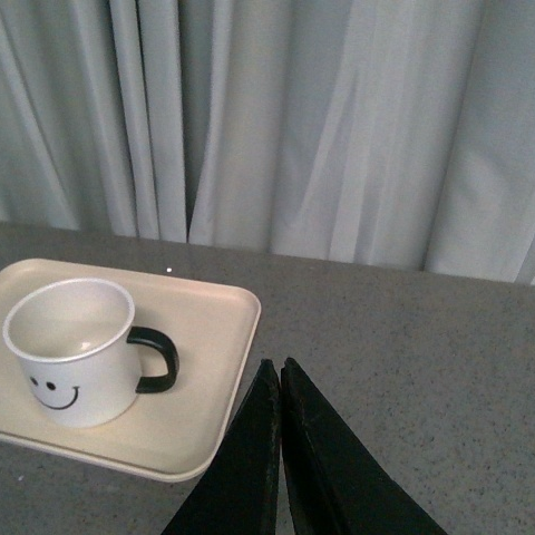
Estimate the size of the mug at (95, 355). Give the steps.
Physical size ≈ 11.6 cm
Opposite edges: (57, 282), (124, 409)
Size in pixels = √((124 - 57)² + (409 - 282)²) = 144 px
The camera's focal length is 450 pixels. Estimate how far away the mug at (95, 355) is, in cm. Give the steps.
Distance = focal length × physical size / size in pixels = 450 × 11.6 / 144 = 36.2 cm
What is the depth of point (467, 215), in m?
0.469
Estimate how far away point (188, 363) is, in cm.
41.2
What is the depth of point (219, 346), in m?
0.432
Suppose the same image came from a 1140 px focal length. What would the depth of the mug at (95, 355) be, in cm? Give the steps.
Distance = focal length × physical size / size in pixels = 1140 × 11.6 / 144 = 91.8 cm
